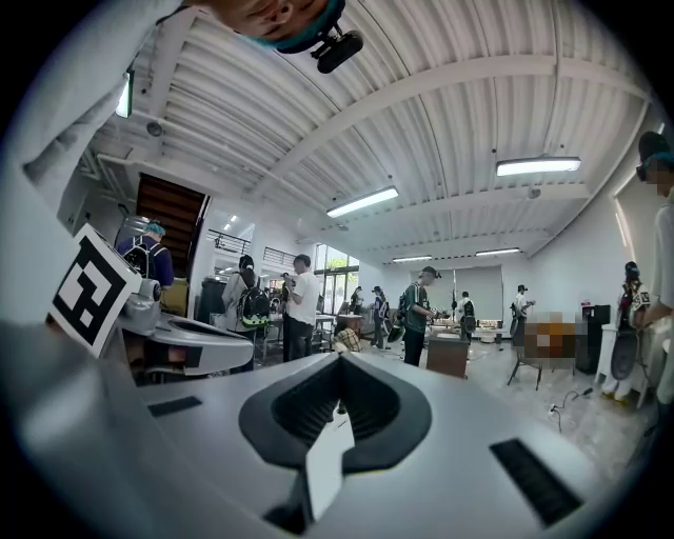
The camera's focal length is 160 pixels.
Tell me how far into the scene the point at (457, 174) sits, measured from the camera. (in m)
Close to 1.698 meters.
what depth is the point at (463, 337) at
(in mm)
It's about 1655 millimeters away.
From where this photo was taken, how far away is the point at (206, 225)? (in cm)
Maybe 229.7 centimeters.
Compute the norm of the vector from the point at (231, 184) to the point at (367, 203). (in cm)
Around 229.7 centimeters.
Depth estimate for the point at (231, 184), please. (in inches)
That's 84.8 inches.
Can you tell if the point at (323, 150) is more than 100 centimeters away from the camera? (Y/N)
Y
